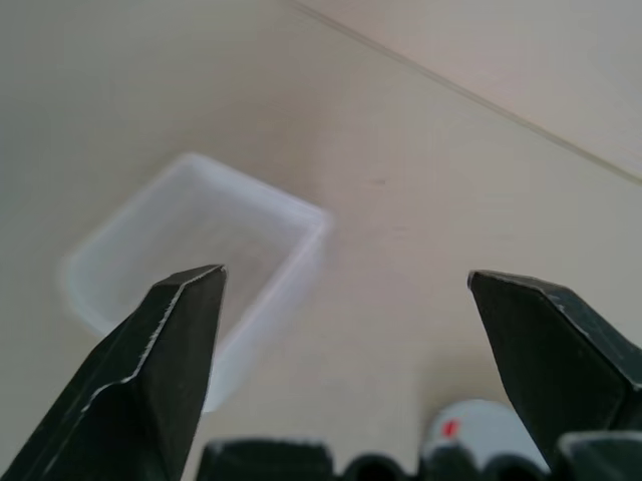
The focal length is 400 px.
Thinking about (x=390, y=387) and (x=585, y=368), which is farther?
(x=390, y=387)

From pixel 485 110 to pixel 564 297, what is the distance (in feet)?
0.90

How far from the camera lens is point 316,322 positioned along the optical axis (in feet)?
0.70

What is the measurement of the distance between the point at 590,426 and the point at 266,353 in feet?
0.53

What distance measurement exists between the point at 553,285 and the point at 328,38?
1.215 ft

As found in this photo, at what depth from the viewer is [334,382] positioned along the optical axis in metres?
0.20

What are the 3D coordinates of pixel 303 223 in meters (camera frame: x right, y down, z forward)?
(-0.010, -0.012, 0.247)

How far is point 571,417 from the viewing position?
68mm

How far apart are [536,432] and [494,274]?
0.111ft

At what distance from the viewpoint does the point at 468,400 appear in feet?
0.62

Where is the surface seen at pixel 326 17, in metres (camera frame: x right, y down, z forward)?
(0.008, -0.234, 0.406)

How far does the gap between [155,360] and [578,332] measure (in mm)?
70

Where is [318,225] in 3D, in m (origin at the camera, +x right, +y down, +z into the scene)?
(0.000, -0.010, 0.247)

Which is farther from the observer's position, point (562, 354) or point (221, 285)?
point (221, 285)

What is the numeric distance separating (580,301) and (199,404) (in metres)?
0.08

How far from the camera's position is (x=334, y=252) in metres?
0.24

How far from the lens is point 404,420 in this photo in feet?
0.61

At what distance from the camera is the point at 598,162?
0.27 meters

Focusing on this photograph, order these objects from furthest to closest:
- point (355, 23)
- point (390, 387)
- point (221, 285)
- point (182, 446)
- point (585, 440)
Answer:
point (355, 23) → point (390, 387) → point (221, 285) → point (182, 446) → point (585, 440)

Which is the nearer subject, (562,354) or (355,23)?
(562,354)

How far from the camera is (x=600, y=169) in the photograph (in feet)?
0.87

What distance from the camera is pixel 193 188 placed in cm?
27.3

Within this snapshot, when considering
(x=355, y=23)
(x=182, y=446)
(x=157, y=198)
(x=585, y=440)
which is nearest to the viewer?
(x=585, y=440)
